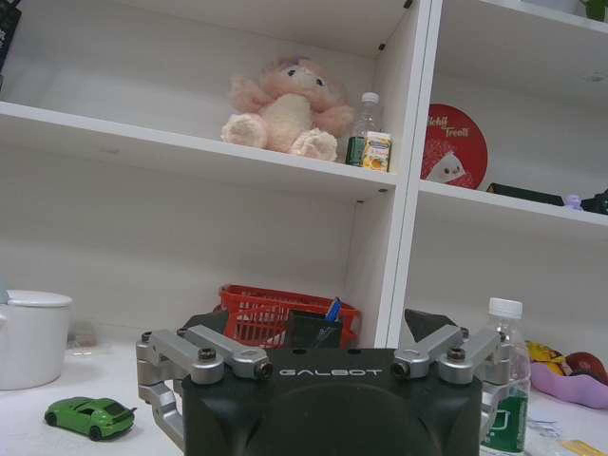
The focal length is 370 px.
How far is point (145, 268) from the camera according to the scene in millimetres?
763

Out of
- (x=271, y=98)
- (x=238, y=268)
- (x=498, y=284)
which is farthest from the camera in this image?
(x=498, y=284)

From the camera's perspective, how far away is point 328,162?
1.901ft

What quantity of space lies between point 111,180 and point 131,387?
0.463 meters

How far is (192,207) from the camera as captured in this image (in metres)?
0.782

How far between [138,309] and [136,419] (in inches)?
16.11

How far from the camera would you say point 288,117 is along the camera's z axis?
2.238ft

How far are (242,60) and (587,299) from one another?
3.221 feet

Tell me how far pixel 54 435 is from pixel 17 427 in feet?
0.126

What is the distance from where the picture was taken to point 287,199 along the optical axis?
80.9 centimetres

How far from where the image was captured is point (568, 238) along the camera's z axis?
832 millimetres

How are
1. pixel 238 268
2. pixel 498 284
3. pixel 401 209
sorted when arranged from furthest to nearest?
pixel 498 284 → pixel 238 268 → pixel 401 209

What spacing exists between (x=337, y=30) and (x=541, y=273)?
72.4 cm

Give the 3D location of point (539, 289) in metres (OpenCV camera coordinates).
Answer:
(0.566, 0.138, 0.873)

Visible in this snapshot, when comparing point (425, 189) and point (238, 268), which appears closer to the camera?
point (425, 189)

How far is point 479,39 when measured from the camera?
0.724 m

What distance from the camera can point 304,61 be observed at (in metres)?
0.740

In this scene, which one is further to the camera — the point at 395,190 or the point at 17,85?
the point at 17,85

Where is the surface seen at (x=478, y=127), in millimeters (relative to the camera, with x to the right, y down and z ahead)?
(385, -223, 798)

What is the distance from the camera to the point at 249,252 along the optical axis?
2.597 ft

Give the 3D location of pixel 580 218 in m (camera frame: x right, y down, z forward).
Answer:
(0.480, -0.021, 0.630)

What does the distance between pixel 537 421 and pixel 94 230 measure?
0.840 m

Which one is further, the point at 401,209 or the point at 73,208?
the point at 73,208
